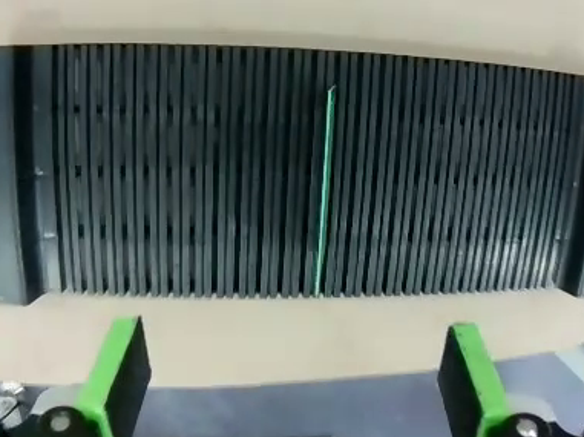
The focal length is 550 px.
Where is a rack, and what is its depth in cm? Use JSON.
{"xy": [180, 174], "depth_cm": 36.5}
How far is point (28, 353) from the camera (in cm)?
40.2
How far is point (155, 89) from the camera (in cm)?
34.9
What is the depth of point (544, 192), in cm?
40.1
